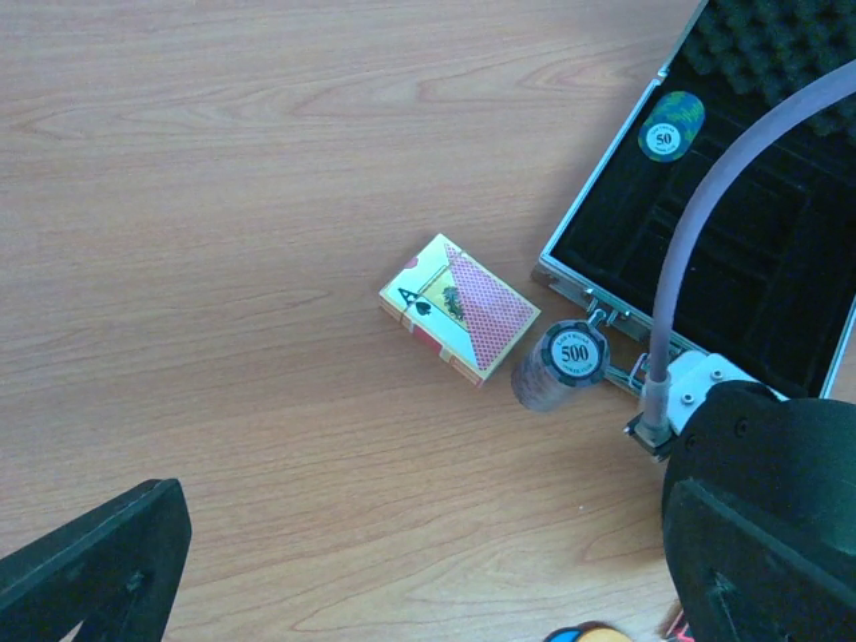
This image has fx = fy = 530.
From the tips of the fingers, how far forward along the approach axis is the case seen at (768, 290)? 28.1 centimetres
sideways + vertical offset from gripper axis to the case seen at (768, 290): right 24.8 centimetres; down 6.5 centimetres
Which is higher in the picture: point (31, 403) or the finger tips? point (31, 403)
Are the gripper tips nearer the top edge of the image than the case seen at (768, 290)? no
